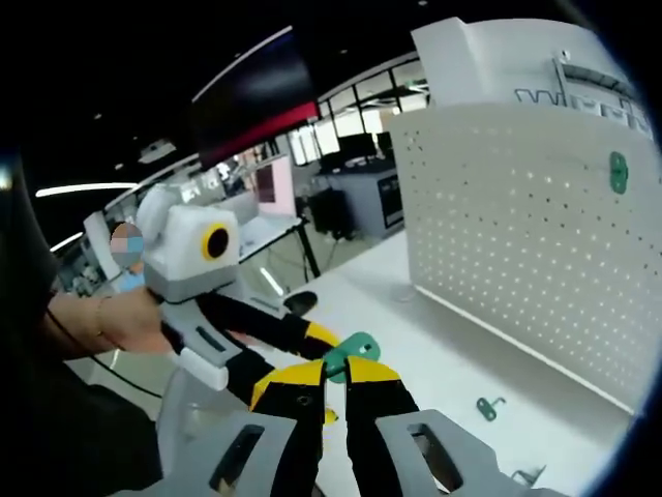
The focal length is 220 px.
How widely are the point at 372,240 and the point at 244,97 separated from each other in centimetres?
228.8

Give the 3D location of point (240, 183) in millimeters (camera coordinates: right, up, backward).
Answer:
(-2048, 1571, -4264)

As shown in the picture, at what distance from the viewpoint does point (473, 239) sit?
0.972 feet

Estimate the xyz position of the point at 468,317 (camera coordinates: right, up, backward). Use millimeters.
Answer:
(261, -120, -362)

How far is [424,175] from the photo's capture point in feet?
1.070

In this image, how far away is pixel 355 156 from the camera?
9.158 feet

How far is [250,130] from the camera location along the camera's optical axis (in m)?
0.602

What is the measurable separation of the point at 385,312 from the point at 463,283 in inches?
6.93

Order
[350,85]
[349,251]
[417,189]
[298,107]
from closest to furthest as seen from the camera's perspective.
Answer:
[417,189], [298,107], [349,251], [350,85]

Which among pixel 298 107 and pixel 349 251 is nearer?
pixel 298 107

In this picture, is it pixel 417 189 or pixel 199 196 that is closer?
pixel 417 189

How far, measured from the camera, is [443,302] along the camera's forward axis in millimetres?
417

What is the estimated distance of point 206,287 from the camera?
0.479ft

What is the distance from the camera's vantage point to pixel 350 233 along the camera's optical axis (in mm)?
2839

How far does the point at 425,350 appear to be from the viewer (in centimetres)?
33.7

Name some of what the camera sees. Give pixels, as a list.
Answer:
- red band (264, 135)

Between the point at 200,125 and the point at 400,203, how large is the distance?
231.1 centimetres

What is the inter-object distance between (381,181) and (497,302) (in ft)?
7.090
